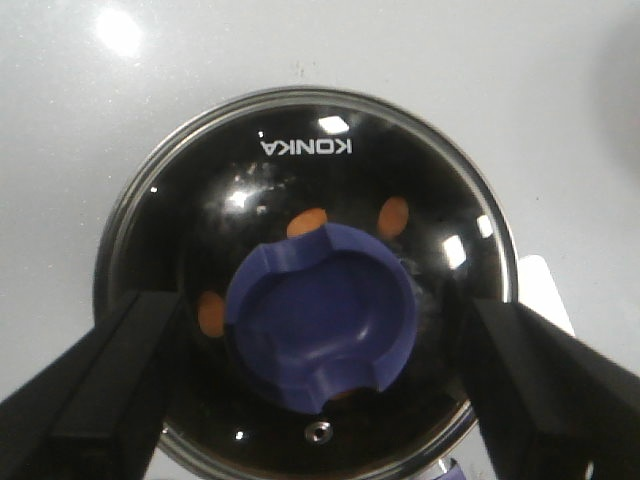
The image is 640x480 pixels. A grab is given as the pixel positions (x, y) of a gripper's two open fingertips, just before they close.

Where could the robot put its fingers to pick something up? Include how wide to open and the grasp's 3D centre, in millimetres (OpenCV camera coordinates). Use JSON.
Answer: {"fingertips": [[203, 334], [423, 271]], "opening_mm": 84, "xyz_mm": [-2, 31, 180]}

